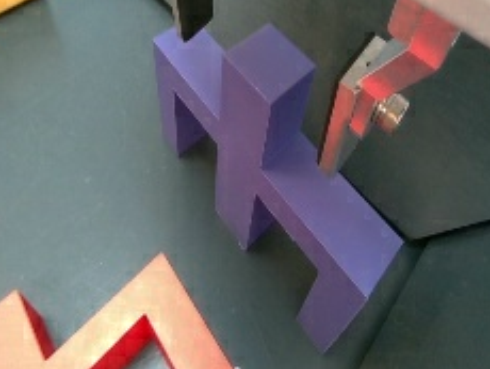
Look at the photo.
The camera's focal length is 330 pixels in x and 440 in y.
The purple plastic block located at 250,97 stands 0.101 m high.
